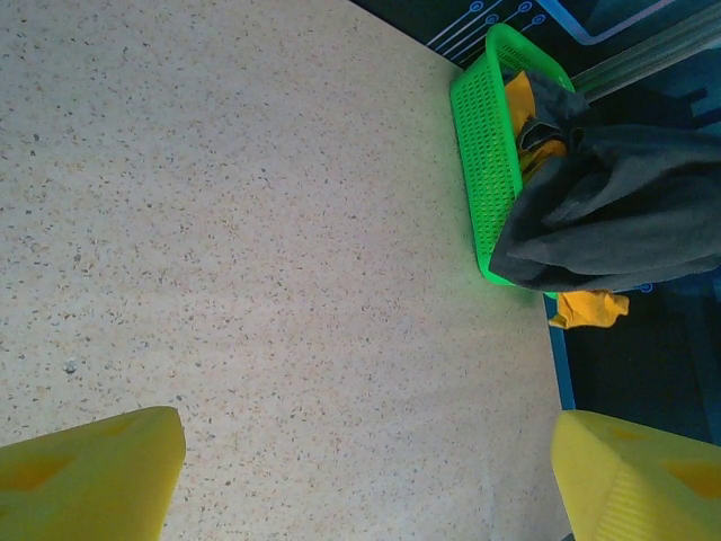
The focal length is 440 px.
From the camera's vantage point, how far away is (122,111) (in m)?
0.326

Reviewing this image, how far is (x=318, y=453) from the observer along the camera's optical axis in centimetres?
37.6

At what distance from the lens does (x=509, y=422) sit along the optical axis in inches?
22.55

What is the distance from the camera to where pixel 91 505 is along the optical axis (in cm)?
6.4

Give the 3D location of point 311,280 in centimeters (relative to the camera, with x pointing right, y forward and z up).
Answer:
(-4.6, 41.0, -0.9)

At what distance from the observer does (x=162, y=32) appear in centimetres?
36.1

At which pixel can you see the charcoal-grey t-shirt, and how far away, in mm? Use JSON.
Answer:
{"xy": [631, 215], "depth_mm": 458}

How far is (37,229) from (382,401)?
319mm

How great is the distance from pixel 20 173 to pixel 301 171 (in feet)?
0.729

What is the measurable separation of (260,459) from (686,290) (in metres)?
0.622

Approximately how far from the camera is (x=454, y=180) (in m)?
0.602

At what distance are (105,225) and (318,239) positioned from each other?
183 mm

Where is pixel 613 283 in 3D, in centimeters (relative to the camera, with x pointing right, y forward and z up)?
(28.9, 49.6, -1.5)

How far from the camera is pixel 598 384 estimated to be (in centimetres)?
69.6

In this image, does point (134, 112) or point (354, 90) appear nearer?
point (134, 112)

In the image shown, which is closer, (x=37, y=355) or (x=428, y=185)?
(x=37, y=355)

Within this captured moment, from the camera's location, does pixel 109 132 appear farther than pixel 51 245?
Yes

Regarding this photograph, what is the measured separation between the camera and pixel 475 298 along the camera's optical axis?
1.898 ft

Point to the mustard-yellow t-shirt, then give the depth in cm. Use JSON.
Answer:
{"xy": [521, 107], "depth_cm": 55.0}
